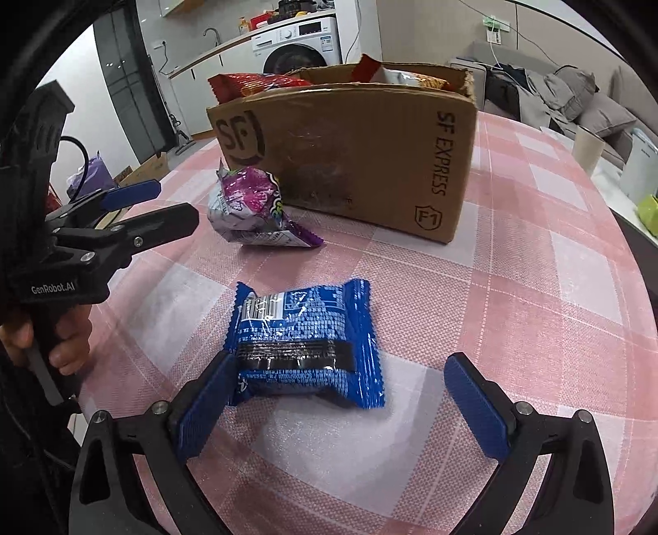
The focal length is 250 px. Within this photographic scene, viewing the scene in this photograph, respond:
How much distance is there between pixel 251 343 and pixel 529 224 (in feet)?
0.786

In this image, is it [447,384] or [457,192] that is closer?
[447,384]

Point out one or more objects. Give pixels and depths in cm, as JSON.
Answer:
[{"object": "pink checked tablecloth", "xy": [534, 309], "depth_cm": 13.2}, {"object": "blue packet", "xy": [304, 341], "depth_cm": 12.1}, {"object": "cardboard box", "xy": [362, 156], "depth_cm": 14.3}]

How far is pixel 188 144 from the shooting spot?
2.092 meters

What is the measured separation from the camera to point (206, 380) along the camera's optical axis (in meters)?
0.080

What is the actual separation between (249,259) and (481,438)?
0.607 feet

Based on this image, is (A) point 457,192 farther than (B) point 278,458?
Yes

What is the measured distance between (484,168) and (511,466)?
11.58 inches

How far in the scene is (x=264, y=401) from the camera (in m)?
0.121

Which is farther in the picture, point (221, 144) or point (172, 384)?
point (221, 144)

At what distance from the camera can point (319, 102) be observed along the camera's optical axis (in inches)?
4.77

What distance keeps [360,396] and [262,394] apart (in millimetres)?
52

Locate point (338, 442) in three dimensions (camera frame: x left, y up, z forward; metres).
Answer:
(0.001, -0.076, 0.106)

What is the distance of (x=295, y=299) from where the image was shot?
13.7 cm

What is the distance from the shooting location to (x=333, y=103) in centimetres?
11.9

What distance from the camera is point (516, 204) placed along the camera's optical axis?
195 mm

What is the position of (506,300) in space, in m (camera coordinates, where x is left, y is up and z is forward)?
(-0.108, -0.009, 0.139)

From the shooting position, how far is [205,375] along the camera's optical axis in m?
0.084
